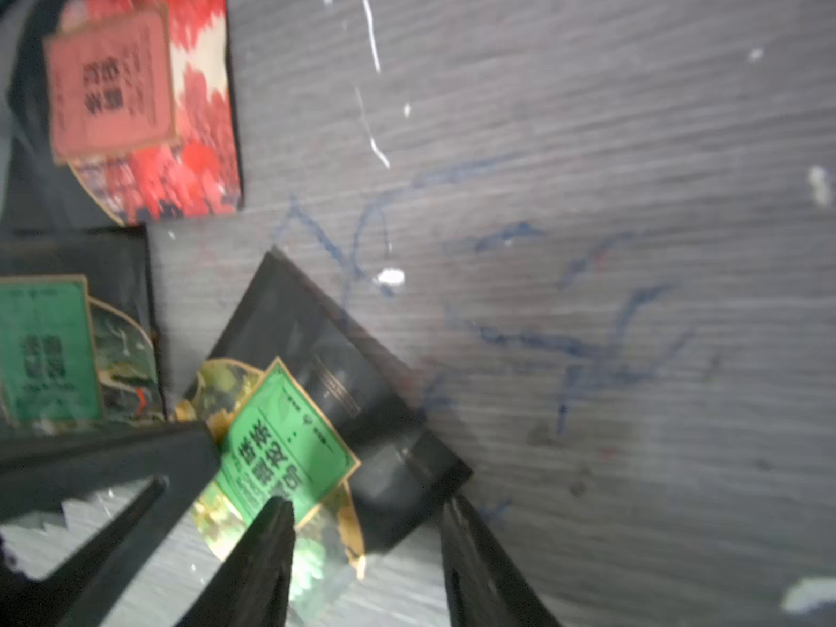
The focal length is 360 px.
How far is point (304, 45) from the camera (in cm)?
9.5
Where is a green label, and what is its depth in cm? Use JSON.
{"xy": [287, 458], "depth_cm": 10.5}
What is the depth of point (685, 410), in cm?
7.4
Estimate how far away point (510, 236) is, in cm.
8.2
